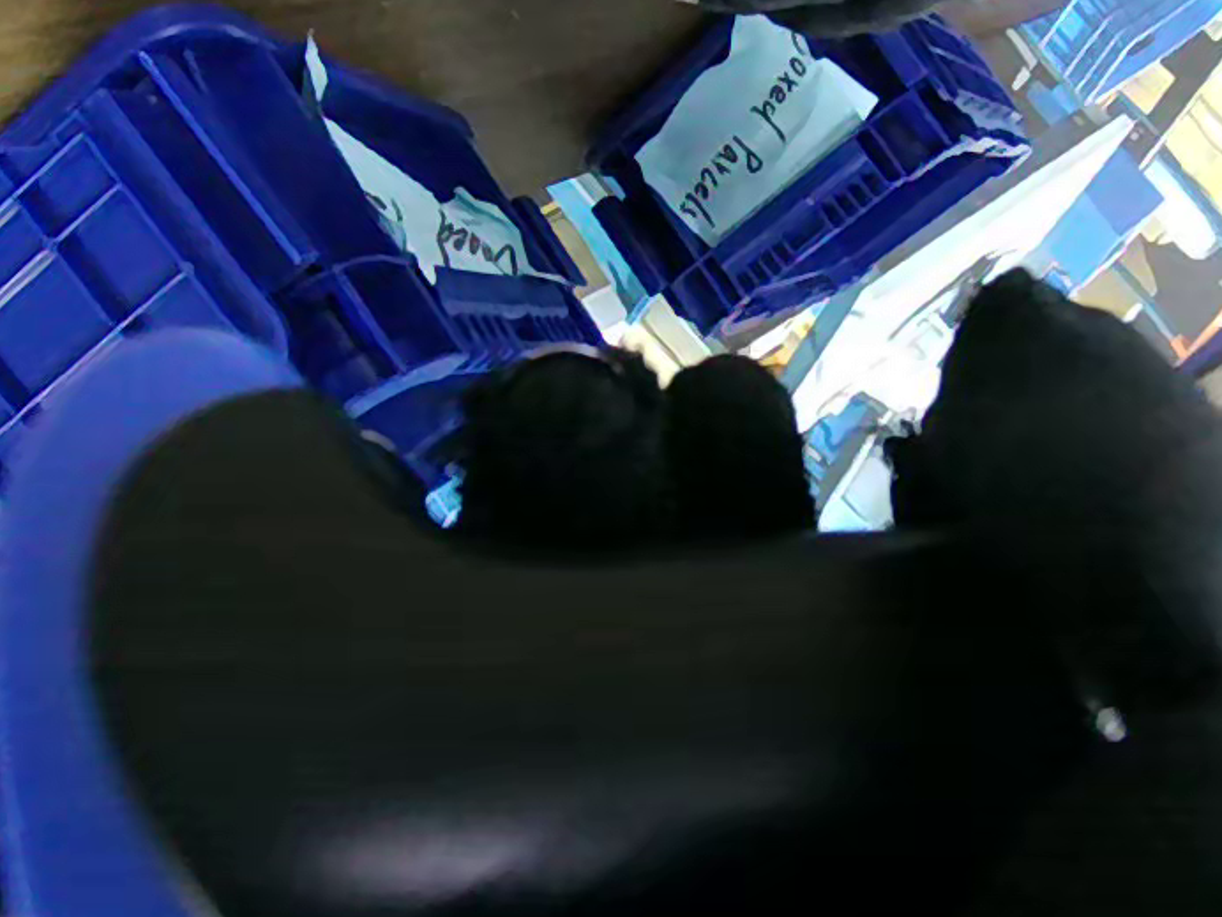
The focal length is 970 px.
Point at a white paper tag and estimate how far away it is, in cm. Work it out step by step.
Location: (770, 110)
Endpoints: (691, 87), (797, 175)
Span in the image = √((797 - 691)² + (175 - 87)²) = 138 px
Physical span ≈ 7.9 cm
Distance = focal length · physical span / span in the image = 970 · 7.9 / 138 = 55.5 cm
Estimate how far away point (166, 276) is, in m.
0.257
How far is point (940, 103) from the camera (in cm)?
52.0
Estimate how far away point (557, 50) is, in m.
0.479
